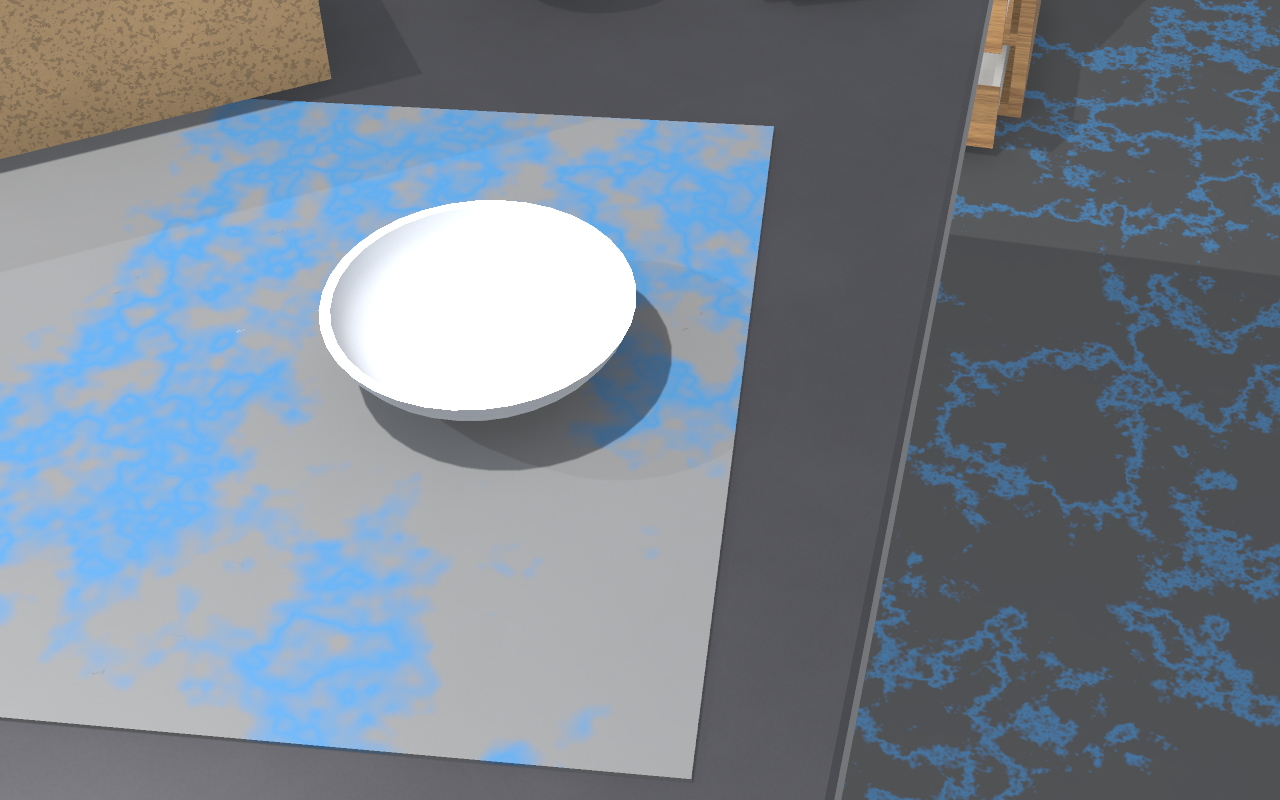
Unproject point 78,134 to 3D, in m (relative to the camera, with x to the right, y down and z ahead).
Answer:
(-0.178, -0.084, 0.607)

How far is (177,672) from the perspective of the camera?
0.455m

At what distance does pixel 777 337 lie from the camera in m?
0.535

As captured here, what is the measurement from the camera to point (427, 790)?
1.411 ft

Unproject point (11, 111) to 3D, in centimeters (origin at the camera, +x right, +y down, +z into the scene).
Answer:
(-19.5, -8.9, 59.3)

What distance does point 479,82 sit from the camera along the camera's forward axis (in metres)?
0.627

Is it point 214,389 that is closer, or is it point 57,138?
point 214,389

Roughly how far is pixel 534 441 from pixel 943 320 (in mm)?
1448

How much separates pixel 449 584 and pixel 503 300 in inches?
3.99

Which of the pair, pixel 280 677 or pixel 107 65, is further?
pixel 107 65

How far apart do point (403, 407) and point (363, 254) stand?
0.061m

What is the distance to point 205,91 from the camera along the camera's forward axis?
2.015ft

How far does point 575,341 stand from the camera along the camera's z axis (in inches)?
20.75

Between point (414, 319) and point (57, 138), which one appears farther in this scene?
point (57, 138)

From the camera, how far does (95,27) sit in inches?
23.04

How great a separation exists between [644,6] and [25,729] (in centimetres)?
33.2

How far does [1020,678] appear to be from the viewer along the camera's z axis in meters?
1.594
